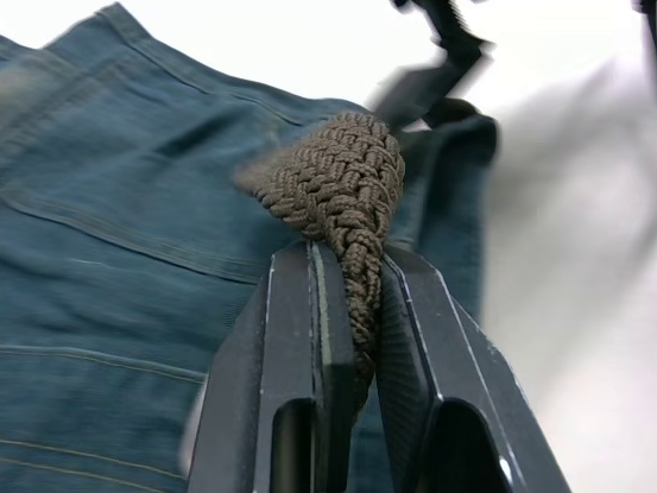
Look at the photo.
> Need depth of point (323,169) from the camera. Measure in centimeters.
9.5
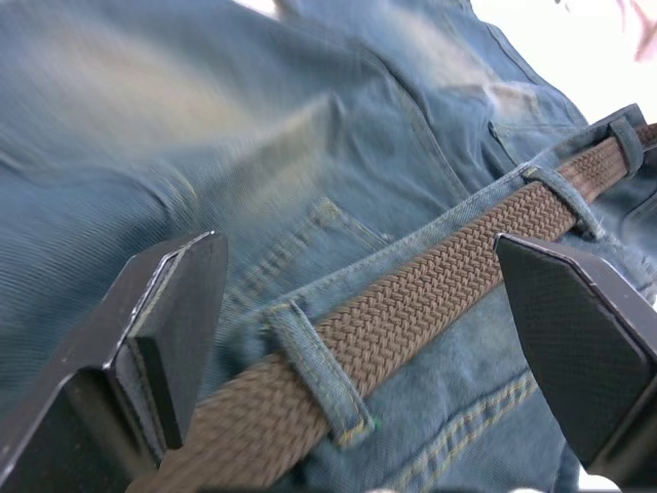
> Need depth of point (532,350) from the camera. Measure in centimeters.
8.8
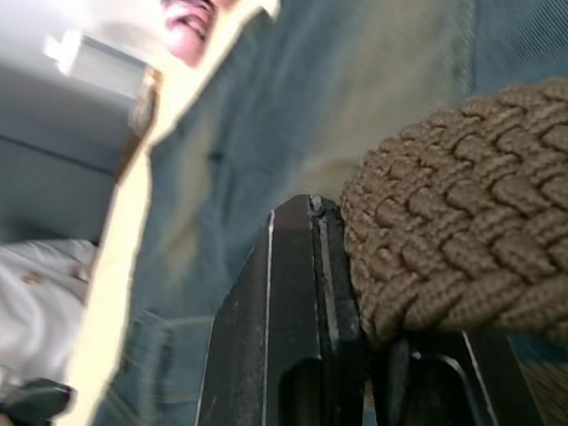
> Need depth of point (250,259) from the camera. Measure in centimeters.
7.1
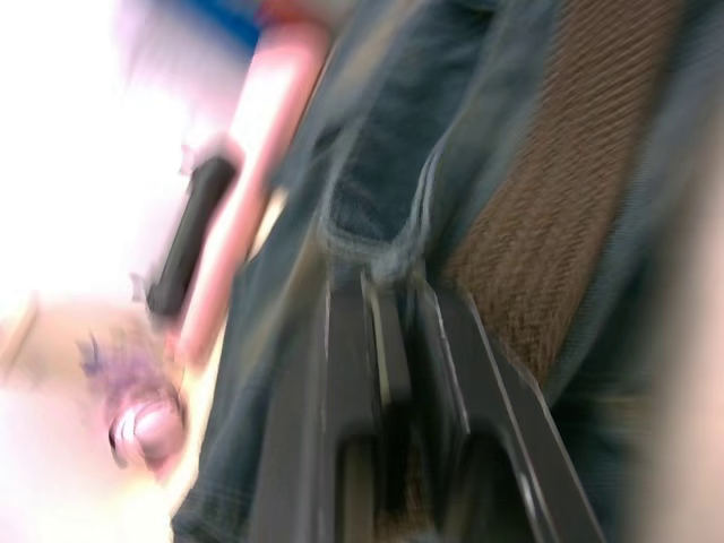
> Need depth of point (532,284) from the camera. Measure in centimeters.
9.2
